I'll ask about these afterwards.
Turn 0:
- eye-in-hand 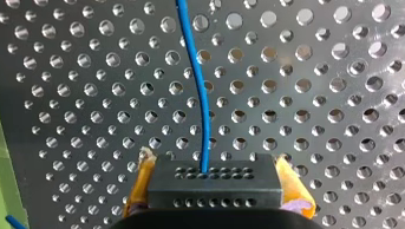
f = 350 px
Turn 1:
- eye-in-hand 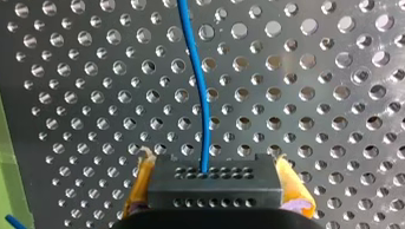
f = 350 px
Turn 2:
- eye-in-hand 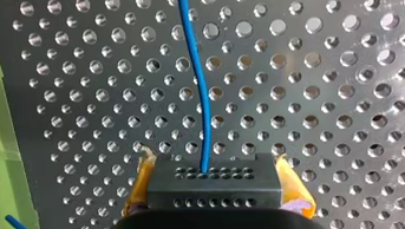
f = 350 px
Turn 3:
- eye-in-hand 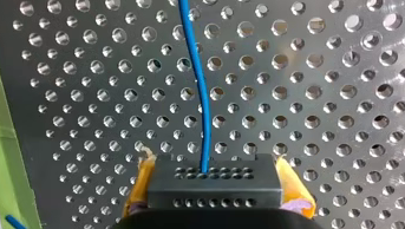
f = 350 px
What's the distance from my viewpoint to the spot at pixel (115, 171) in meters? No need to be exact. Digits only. 0.27
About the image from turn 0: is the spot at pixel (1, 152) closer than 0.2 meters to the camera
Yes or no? No
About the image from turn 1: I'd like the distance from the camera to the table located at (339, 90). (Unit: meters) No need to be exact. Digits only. 0.22
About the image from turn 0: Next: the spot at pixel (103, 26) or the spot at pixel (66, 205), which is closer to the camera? spot at pixel (103, 26)
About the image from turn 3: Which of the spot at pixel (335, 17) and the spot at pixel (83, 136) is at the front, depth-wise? spot at pixel (335, 17)
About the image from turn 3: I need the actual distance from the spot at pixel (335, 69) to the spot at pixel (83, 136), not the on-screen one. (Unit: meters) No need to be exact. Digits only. 0.18
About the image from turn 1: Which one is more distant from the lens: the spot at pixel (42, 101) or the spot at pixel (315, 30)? spot at pixel (42, 101)
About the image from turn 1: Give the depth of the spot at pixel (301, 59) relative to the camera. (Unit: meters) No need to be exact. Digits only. 0.21
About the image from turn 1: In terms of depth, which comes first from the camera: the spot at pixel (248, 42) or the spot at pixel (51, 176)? spot at pixel (248, 42)
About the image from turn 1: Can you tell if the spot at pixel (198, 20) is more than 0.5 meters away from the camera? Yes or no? No
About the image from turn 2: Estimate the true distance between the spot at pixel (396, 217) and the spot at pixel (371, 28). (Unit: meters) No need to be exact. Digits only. 0.13
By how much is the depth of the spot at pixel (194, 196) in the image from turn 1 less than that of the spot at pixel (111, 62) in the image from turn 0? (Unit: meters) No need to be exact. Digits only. 0.14
